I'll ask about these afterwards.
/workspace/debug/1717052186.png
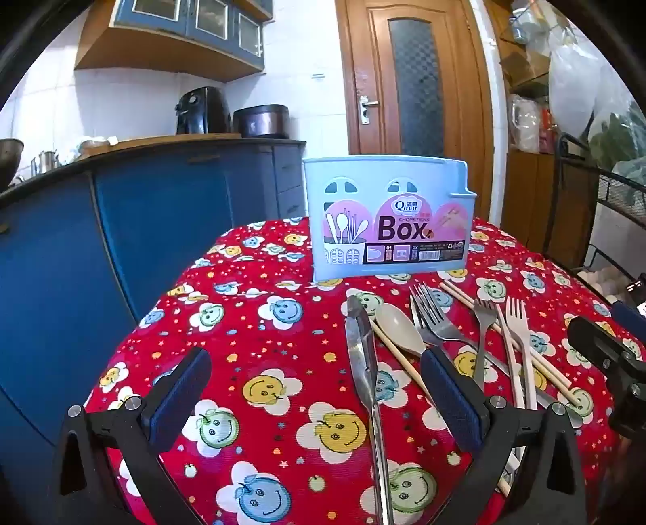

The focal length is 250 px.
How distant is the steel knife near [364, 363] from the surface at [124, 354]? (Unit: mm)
215 mm.
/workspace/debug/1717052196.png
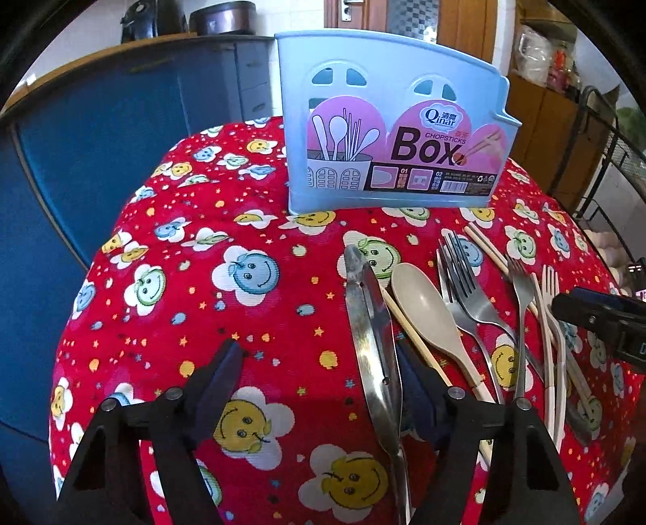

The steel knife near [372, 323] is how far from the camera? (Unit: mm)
124 mm.
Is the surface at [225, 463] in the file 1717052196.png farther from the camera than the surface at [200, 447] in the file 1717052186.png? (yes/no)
No.
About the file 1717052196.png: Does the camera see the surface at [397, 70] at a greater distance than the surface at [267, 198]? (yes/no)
No.
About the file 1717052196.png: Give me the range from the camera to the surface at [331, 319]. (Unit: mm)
131 mm.
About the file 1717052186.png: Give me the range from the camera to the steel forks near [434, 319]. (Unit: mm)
198 mm.
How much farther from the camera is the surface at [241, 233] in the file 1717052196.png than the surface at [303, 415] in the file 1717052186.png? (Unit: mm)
39 mm.
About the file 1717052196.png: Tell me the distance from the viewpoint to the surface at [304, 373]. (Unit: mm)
113 mm.
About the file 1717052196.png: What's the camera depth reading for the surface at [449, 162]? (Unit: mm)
151 mm.
